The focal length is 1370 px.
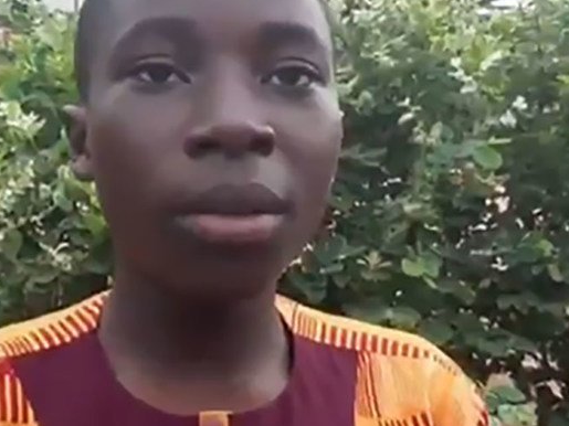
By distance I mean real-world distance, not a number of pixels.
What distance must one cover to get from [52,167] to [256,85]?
3.11 feet

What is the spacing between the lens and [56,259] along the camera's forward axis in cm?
169

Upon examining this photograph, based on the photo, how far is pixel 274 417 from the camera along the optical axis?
875mm

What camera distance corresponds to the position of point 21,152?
5.78 feet

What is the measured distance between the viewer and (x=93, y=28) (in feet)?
2.87

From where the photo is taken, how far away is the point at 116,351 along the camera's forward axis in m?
0.90

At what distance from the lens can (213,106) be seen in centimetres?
79

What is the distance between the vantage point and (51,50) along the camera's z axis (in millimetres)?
1788

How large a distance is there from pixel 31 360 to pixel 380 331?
262 mm

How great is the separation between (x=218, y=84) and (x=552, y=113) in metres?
1.15

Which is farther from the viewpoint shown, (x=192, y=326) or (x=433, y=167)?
(x=433, y=167)

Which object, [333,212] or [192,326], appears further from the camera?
[333,212]

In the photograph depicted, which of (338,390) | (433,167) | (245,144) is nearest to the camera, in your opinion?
(245,144)

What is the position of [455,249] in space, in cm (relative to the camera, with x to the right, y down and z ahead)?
(23, 5, 185)

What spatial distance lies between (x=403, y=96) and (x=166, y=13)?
3.42ft

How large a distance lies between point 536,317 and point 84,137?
1113 mm

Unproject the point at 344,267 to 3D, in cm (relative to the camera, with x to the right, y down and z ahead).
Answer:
(8, 7, 175)

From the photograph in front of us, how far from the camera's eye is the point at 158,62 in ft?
2.67

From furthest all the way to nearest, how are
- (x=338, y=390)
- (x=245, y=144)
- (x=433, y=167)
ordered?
(x=433, y=167) → (x=338, y=390) → (x=245, y=144)

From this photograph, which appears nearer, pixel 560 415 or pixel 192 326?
pixel 192 326

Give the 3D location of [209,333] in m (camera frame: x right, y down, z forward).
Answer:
(-0.05, 0.08, 0.88)

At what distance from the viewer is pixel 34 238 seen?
1.74 m

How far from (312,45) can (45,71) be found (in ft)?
3.27
